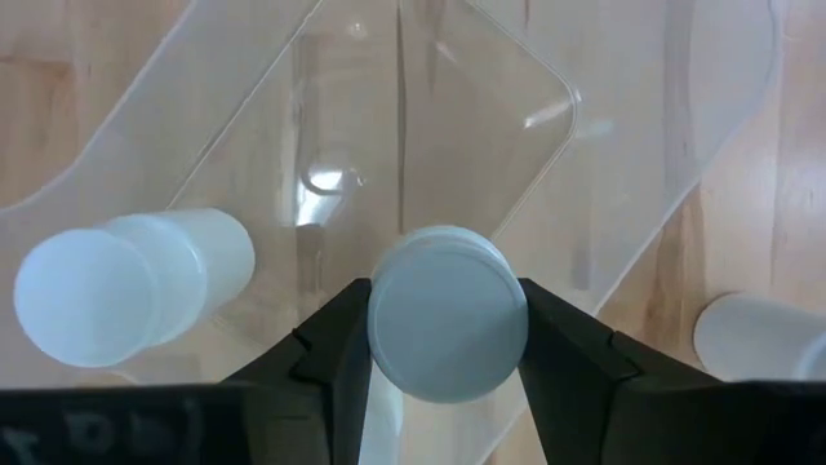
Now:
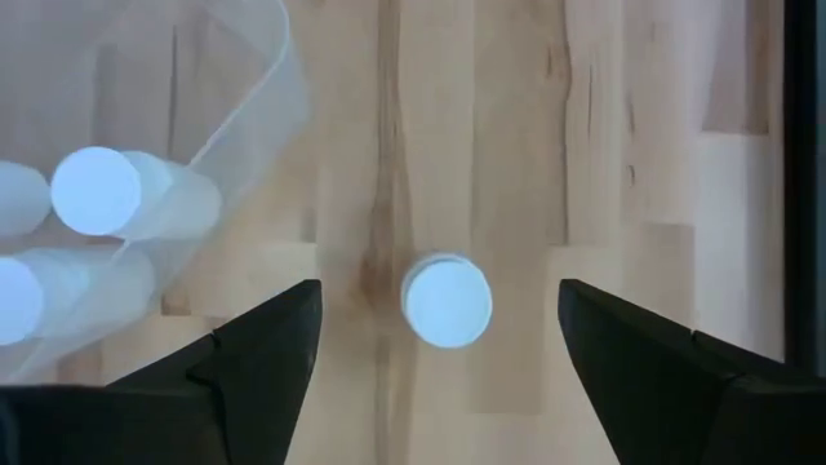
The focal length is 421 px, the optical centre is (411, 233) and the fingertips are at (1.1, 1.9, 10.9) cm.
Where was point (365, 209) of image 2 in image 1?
[651, 251]
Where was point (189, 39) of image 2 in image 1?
[419, 14]
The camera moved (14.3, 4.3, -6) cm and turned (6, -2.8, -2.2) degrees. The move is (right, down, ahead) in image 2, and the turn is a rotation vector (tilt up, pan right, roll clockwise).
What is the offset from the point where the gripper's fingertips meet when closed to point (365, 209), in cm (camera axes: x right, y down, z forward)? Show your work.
Match in image 1: (651, 251)
Lens distortion: small
Corrected for the turn = (651, 251) rotated by (-6, 2.8, 2.2) degrees = (680, 307)
Parallax in x = 680 - 365 = 315 px
Pixels from centre = 680 - 411 = 269 px
Depth = (focal length * move right - pixels from centre * move ahead) / parallax = (421 * 14.3 - 269 * (-6)) / 315 = (6020.3 - (-1614)) / 315 = 7634.3 / 315 = 24.2 cm
Right of the camera = (x - centre x) * depth / focal length = (365 - 411) * 24.2 / 421 = -2.6 cm
Down from the camera = (y - centre y) * depth / focal length = (209 - 233) * 24.2 / 421 = -1.4 cm
From the fingertips = (right, down, depth) - fingertips = (-2.6, -1.4, 24.2) - (1.1, 1.9, 10.9) = (-3.7, -3.3, 13.3) cm
Between the fingers? no
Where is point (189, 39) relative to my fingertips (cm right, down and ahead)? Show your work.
Match in image 1: (419, 14)
Lens distortion: small
Corrected for the turn = (419, 14) rotated by (-6, 2.8, 2.2) degrees = (446, 68)
Parallax in x = 446 - 189 = 257 px
Pixels from centre = 446 - 411 = 35 px
Depth = (focal length * move right - pixels from centre * move ahead) / parallax = (421 * 14.3 - 35 * (-6)) / 257 = (6020.3 - (-210)) / 257 = 6230.3 / 257 = 24.2 cm
Right of the camera ~ -12.9 cm
Down from the camera ~ -11.3 cm
From the fingertips = (right, down, depth) - fingertips = (-12.9, -11.3, 24.2) - (1.1, 1.9, 10.9) = (-14.0, -13.2, 13.3) cm
Between the fingers? no
